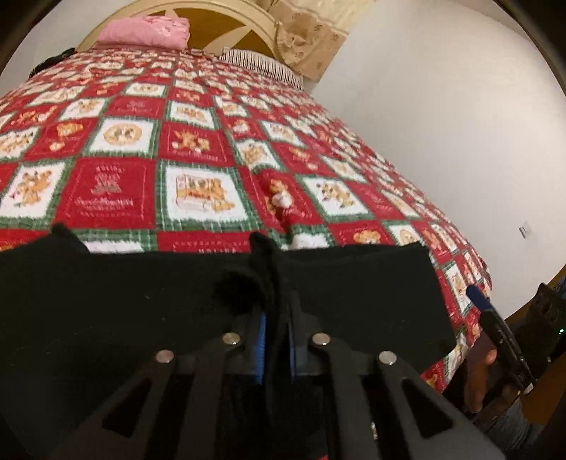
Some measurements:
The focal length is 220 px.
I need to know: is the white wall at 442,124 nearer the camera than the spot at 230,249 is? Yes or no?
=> no
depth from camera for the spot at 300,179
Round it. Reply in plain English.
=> About 28 centimeters from the camera.
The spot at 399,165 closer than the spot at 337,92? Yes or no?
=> yes
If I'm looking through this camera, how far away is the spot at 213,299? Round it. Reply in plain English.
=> Looks like 11 centimeters.
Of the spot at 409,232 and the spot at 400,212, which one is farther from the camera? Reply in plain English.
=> The spot at 400,212 is the more distant one.
